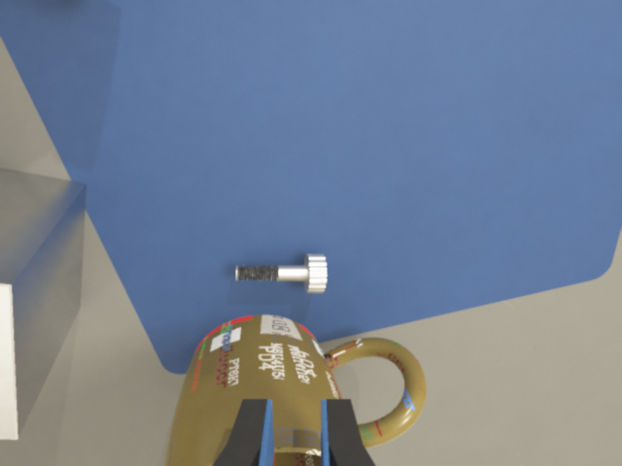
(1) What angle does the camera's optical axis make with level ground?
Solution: ~59 deg
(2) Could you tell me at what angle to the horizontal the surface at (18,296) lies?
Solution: ~90 deg
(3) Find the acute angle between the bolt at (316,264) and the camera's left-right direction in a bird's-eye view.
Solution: ~6 deg
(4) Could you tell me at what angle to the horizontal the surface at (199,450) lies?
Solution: ~90 deg
